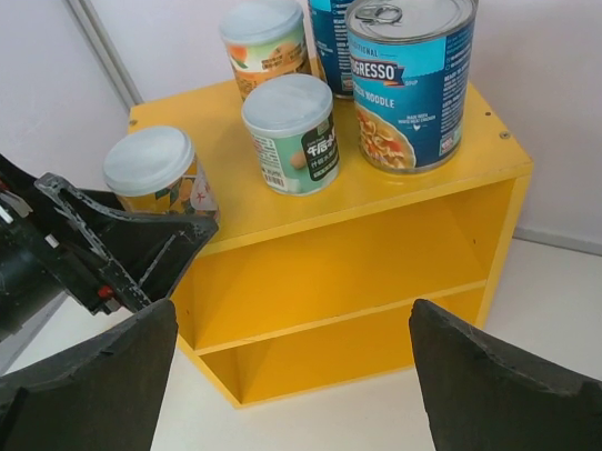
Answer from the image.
**Question:** With a dark bar growing down from the image's top, would the blue Progresso can at column 328, row 8 stay uncovered longer than the yellow can at column 154, row 174?
**Answer:** No

**Question:** If you stood behind the camera looking the way it points, which hand would be on the side of the yellow can at column 154, row 174: right or left?
**Answer:** Left

**Question:** Turn the image a quarter turn counterclockwise. Which of the blue Progresso can at column 328, row 8 or the yellow can at column 154, row 174 would then be further left?
**Answer:** The blue Progresso can

**Question:** Suppose the blue Progresso can at column 328, row 8 leans over sideways onto the yellow can at column 154, row 174. Which side of the blue Progresso can at column 328, row 8 should be propped, left or right, camera's view?
**Answer:** Left

